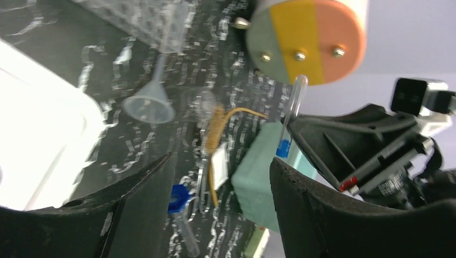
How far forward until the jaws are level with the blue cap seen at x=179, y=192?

8.0 cm along the approach axis.

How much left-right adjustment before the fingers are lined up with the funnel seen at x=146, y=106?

Should be 9.6 cm to the left.

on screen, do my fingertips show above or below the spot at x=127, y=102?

The fingertips appear below the spot at x=127, y=102 in the camera image.

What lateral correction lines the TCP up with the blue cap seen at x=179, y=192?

6.8 cm to the left, more or less.

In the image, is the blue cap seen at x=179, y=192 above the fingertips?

No.

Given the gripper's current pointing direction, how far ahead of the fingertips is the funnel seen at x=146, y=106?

The funnel seen at x=146, y=106: 13.2 cm.

